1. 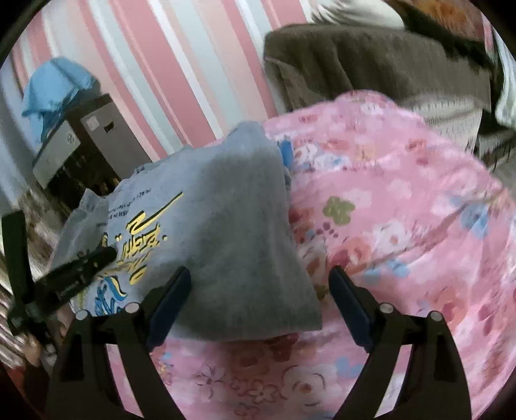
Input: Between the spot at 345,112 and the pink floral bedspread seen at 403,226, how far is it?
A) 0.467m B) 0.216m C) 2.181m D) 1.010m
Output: B) 0.216m
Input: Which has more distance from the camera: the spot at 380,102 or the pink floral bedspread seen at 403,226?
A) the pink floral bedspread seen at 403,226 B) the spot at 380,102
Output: B) the spot at 380,102
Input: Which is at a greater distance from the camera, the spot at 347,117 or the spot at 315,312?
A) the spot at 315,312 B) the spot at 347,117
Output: B) the spot at 347,117
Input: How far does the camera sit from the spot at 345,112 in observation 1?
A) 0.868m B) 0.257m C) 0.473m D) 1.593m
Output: B) 0.257m
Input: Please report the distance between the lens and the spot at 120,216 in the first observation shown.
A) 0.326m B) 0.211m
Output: B) 0.211m
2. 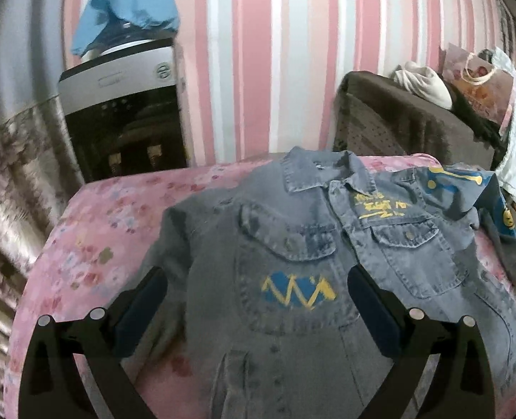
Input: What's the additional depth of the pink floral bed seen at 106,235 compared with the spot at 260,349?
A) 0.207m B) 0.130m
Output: B) 0.130m
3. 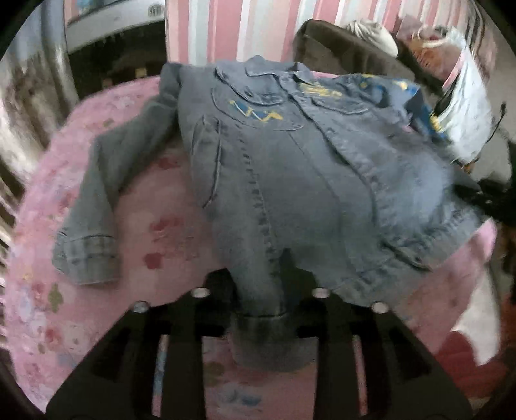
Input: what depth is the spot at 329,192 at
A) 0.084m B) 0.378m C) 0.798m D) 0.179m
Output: D) 0.179m
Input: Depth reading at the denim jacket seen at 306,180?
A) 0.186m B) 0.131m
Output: A) 0.186m
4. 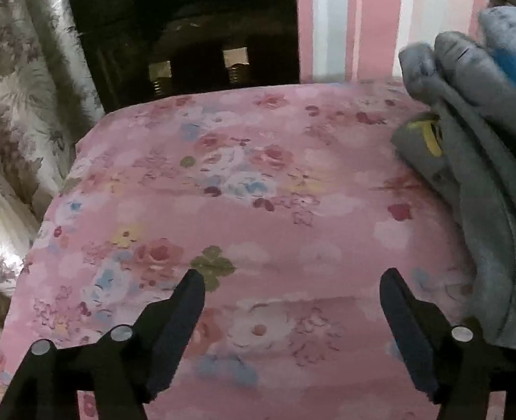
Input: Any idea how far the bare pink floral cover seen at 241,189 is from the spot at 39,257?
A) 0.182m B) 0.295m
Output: A) 0.182m
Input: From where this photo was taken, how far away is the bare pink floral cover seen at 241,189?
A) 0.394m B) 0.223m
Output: B) 0.223m
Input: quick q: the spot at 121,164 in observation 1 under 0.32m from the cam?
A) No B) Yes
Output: A) No
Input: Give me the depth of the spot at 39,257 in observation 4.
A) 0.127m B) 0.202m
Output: B) 0.202m
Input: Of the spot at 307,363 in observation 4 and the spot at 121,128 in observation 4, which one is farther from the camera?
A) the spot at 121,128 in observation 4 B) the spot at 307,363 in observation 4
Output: A) the spot at 121,128 in observation 4
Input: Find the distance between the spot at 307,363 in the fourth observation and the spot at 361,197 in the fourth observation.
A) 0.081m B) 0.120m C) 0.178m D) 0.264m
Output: B) 0.120m
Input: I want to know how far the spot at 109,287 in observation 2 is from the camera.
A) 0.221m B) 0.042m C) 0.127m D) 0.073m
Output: A) 0.221m
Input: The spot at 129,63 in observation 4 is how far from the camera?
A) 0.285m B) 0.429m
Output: B) 0.429m
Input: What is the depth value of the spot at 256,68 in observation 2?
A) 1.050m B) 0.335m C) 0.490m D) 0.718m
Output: D) 0.718m
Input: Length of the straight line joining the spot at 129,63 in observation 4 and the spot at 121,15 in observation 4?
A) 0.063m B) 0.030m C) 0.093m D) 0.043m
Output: C) 0.093m
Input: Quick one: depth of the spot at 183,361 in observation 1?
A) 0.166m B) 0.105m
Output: B) 0.105m
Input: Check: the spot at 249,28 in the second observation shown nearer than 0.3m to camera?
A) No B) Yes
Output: A) No
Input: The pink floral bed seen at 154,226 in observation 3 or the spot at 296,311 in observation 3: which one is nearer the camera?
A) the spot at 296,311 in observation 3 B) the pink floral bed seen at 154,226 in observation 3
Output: A) the spot at 296,311 in observation 3
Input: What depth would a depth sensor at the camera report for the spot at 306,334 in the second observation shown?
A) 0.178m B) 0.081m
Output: A) 0.178m
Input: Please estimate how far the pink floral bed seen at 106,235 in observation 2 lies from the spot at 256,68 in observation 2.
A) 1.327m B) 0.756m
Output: B) 0.756m
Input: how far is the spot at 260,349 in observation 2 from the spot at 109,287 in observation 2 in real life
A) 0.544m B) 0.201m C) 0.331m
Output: B) 0.201m
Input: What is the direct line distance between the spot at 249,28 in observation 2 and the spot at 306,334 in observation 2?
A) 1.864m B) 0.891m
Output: B) 0.891m
